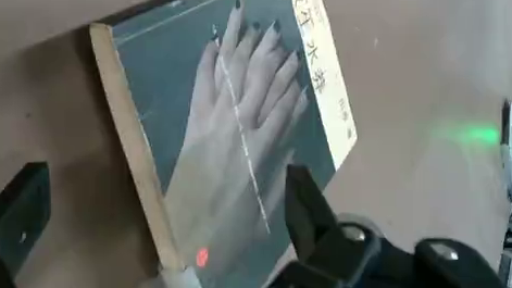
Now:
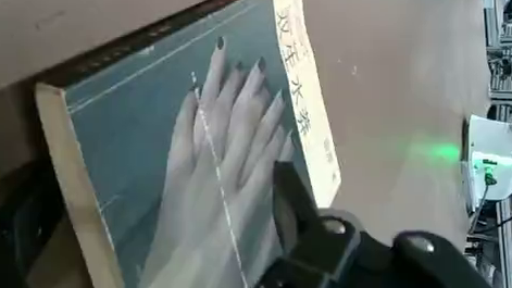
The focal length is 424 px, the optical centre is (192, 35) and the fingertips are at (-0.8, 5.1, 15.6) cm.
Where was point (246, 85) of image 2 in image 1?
[262, 41]
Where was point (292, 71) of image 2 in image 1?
[308, 35]
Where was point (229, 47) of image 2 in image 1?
[246, 8]
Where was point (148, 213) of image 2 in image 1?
[176, 131]
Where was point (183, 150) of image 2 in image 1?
[205, 86]
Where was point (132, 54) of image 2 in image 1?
[163, 5]
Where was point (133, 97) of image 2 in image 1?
[164, 38]
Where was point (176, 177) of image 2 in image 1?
[200, 107]
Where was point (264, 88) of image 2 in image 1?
[280, 46]
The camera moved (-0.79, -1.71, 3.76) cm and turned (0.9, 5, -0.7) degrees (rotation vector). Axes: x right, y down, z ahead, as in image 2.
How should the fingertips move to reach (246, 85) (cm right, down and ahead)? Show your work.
Match in image 1: (262, 41)
Lens distortion: small
Corrected for the turn = (262, 41) rotated by (-0.9, -5, 0.7) degrees = (224, 48)
Parallax in y = 48 - 85 = -37 px
Pixels from centre = 48 - 35 = 13 px
Depth = (focal length * move down - pixels from centre * move ahead) / parallax = (424 * (-1.71) - 13 * 3.76) / (-37) = (-725.04 - 48.88) / (-37) = -773.92 / (-37) = 20.9 cm
Right of the camera = (x - centre x) * depth / focal length = (246 - 192) * 20.9 / 424 = 2.7 cm
Down from the camera = (y - centre y) * depth / focal length = (85 - 35) * 20.9 / 424 = 2.5 cm
Offset = (right, down, depth) - fingertips = (2.7, 2.5, 20.9) - (-0.8, 5.1, 15.6) = (3.5, -2.6, 5.3) cm
Would closing now pinch that exact spot? no
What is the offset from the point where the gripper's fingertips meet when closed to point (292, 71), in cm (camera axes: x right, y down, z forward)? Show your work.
Match in image 1: (308, 35)
Lens distortion: small
Corrected for the turn = (308, 35) rotated by (-0.9, -5, 0.7) degrees = (269, 43)
Parallax in y = 43 - 71 = -28 px
Pixels from centre = 43 - 35 = 8 px
Depth = (focal length * move down - pixels from centre * move ahead) / parallax = (424 * (-1.71) - 8 * 3.76) / (-28) = (-725.04 - 30.08) / (-28) = -755.12 / (-28) = 27.0 cm
Right of the camera = (x - centre x) * depth / focal length = (292 - 192) * 27.0 / 424 = 6.4 cm
Down from the camera = (y - centre y) * depth / focal length = (71 - 35) * 27.0 / 424 = 2.3 cm
Offset = (right, down, depth) - fingertips = (6.4, 2.3, 27.0) - (-0.8, 5.1, 15.6) = (7.2, -2.8, 11.4) cm
Would closing now pinch that exact spot? no
